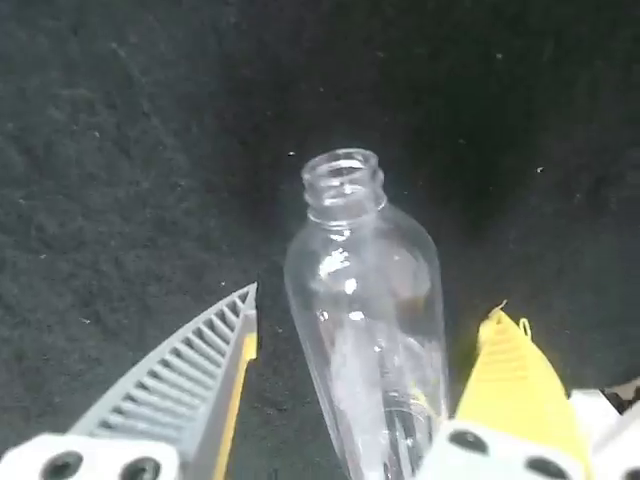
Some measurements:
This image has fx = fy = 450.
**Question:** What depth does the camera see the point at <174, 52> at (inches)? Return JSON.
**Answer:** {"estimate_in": 4.5}

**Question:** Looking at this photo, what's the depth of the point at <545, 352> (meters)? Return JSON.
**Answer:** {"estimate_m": 0.176}

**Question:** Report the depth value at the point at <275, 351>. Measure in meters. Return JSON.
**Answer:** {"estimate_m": 0.162}

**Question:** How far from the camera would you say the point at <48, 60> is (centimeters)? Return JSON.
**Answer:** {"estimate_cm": 11.1}

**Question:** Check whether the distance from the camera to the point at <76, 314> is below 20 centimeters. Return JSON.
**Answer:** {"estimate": true}

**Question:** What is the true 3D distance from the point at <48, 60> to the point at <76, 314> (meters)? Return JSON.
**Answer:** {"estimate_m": 0.077}

